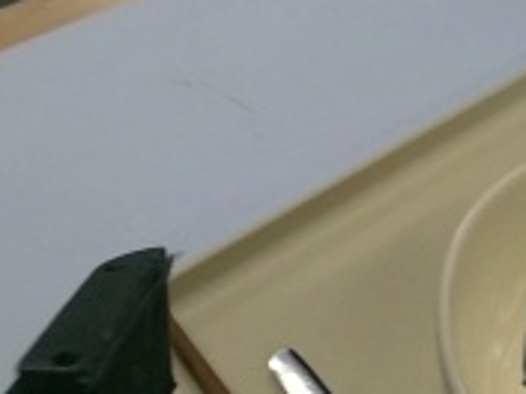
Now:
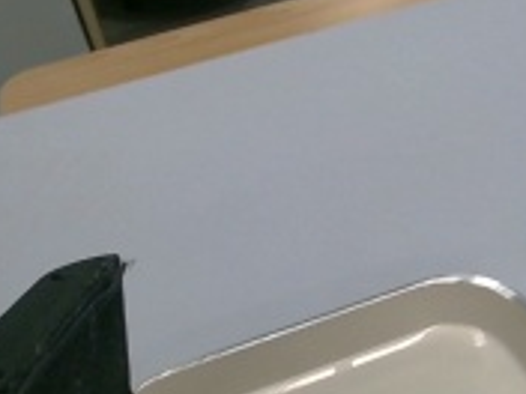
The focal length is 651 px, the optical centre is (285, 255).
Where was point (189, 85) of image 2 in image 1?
out of view
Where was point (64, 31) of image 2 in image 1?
out of view
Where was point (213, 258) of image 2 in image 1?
out of view
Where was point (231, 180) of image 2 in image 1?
out of view
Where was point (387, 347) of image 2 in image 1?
out of view
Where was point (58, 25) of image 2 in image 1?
out of view
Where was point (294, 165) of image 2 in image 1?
out of view
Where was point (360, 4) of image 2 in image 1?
out of view
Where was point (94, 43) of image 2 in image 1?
out of view
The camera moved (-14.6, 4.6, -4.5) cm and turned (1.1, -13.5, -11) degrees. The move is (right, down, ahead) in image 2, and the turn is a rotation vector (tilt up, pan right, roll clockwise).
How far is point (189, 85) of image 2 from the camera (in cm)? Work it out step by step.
Match in image 1: out of view, so can't triangulate
Depth: about 37.2 cm
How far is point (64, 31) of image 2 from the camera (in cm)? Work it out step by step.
Match in image 1: out of view, so can't triangulate
Depth: about 132.2 cm
